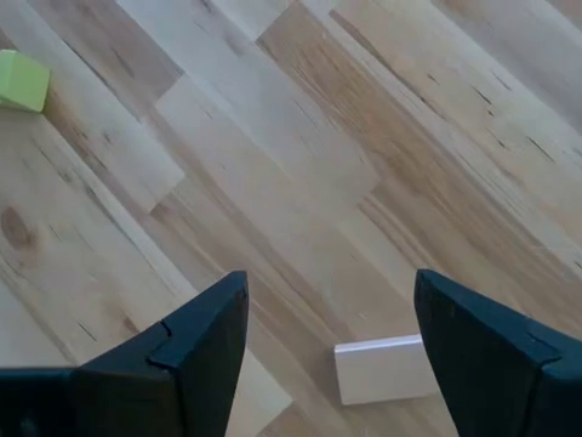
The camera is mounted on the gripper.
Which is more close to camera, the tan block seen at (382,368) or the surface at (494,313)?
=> The surface at (494,313).
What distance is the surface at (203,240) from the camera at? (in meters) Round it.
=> Depth: 0.24 meters.
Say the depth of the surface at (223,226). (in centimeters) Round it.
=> Approximately 24 centimeters.
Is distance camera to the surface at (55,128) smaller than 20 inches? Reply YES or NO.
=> YES
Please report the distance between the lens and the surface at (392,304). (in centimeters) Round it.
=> Approximately 23 centimeters.
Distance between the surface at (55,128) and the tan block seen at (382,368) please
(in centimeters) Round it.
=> Just about 26 centimeters.
